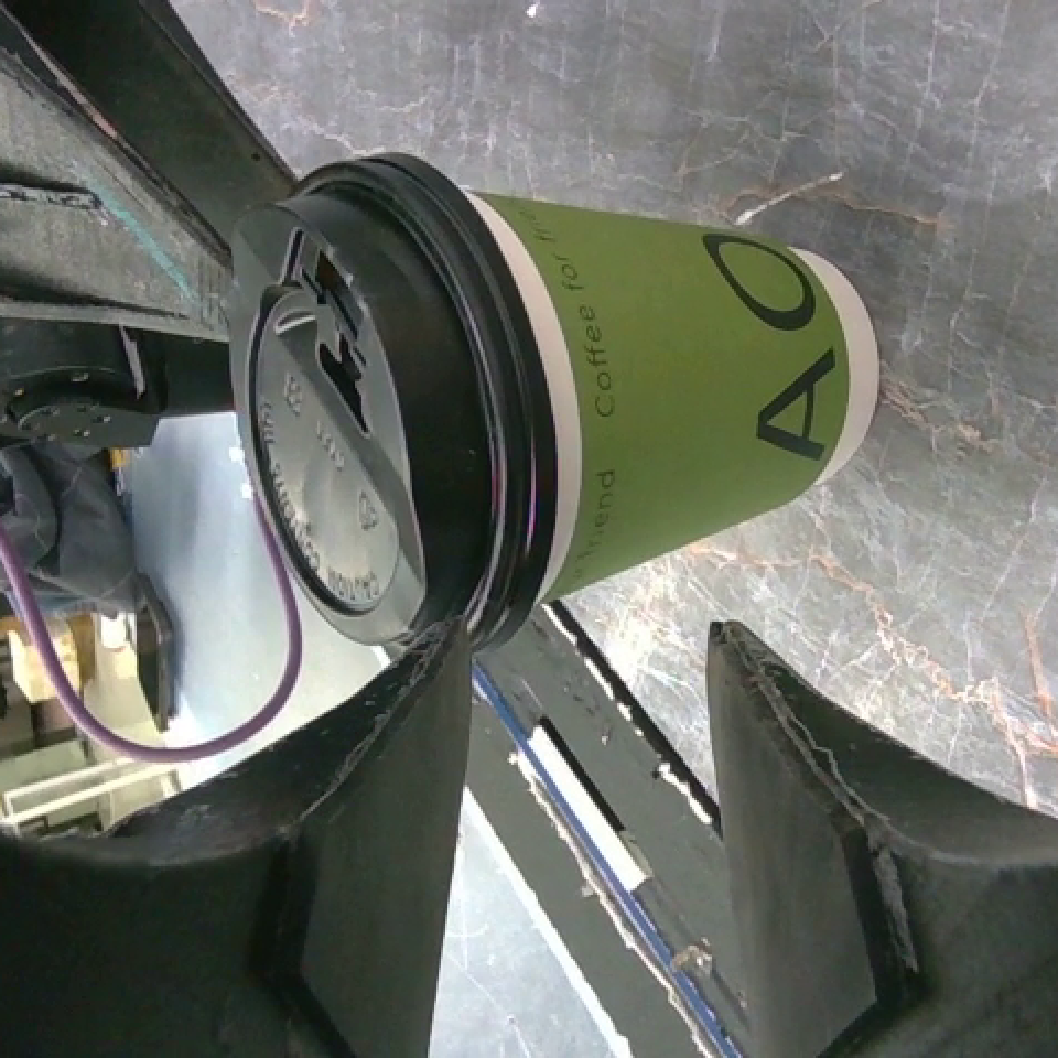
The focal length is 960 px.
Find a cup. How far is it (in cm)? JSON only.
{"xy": [552, 384], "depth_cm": 14.5}
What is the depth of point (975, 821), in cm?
7.3
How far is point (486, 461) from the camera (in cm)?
14.2
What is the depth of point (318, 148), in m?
0.42
